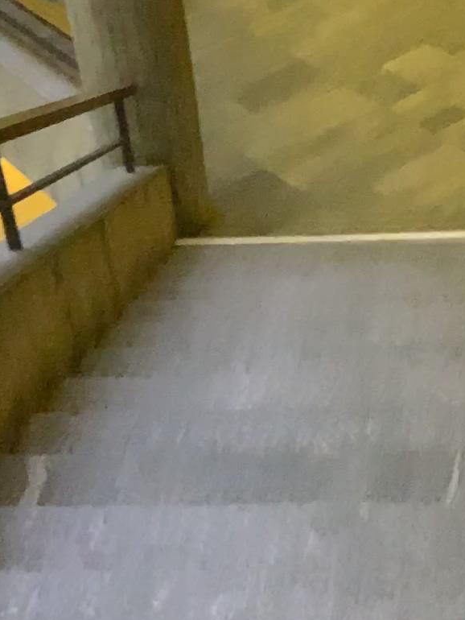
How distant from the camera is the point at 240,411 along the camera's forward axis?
12.5ft

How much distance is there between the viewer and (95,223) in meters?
4.73

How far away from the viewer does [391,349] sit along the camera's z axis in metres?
4.31

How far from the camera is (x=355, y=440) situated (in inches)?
138

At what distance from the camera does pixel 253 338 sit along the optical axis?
14.9 ft

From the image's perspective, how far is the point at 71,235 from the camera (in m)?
4.45

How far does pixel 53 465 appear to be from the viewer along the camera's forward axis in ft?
11.3
